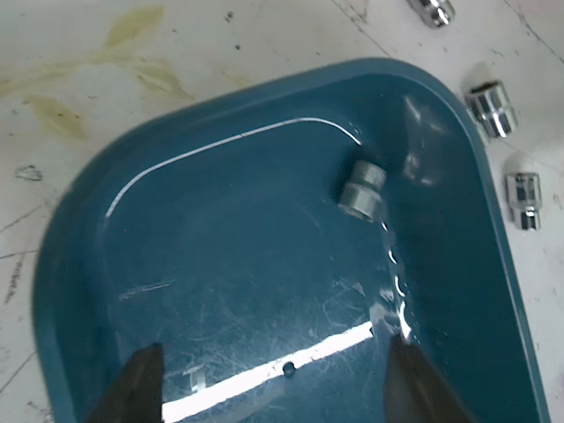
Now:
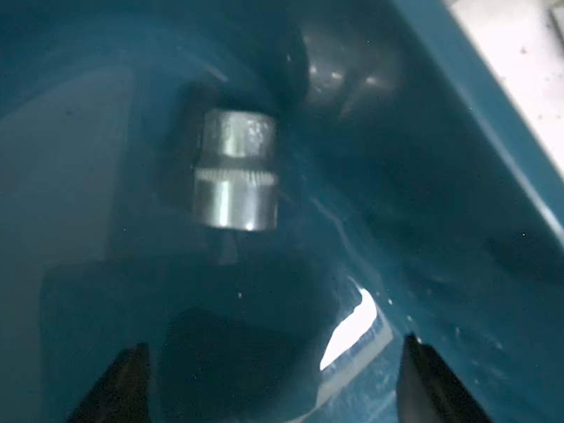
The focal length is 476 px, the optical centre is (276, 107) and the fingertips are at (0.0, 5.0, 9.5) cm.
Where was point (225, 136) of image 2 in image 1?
[366, 173]
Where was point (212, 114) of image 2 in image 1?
[361, 162]
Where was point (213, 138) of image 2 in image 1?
[360, 172]
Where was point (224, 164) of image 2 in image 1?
[363, 184]
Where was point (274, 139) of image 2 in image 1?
[384, 181]
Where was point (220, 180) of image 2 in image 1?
[359, 190]
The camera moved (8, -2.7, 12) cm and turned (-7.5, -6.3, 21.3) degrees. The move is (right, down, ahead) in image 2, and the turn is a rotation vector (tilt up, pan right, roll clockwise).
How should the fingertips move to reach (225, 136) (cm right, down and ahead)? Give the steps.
Match in image 1: (366, 173)
Lens distortion: small
With the camera's turn undone = (366, 173) rotated by (7.5, 6.3, -21.3) degrees = (427, 65)
Disparity in x = 427 − 225 = 202 px
Pixels from centre = 427 − 276 = 151 px
Depth = (focal length × move right − pixels from centre × move ahead) / disparity = (476 × 8 − 151 × 12) / 202 = (3808 − 1812) / 202 = 1996 / 202 = 9.9 cm
Right of the camera = (x − centre x) × depth / focal length = (225 − 276) × 9.9 / 476 = -1.1 cm
Down from the camera = (y − centre y) × depth / focal length = (136 − 107) × 9.9 / 476 = 0.6 cm
Offset = (right, down, depth) − fingertips = (-1.1, 0.6, 9.9) − (0.0, 5.0, 9.5) = (-1.1, -4.4, 0.4) cm
Would closing now pinch that exact spot? no
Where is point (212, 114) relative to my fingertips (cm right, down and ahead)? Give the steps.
Match in image 1: (361, 162)
Lens distortion: small
With the camera's turn undone = (361, 162) rotated by (7.5, 6.3, -21.3) degrees = (418, 56)
Disparity in x = 418 − 212 = 206 px
Pixels from centre = 418 − 276 = 142 px
Depth = (focal length × move right − pixels from centre × move ahead) / disparity = (476 × 8 − 142 × 12) / 206 = (3808 − 1704) / 206 = 2104 / 206 = 10.2 cm
Right of the camera = (x − centre x) × depth / focal length = (212 − 276) × 10.2 / 476 = -1.4 cm
Down from the camera = (y − centre y) × depth / focal length = (114 − 107) × 10.2 / 476 = 0.1 cm
Offset = (right, down, depth) − fingertips = (-1.4, 0.1, 10.2) − (0.0, 5.0, 9.5) = (-1.4, -4.9, 0.7) cm
Would closing now pinch that exact spot? no
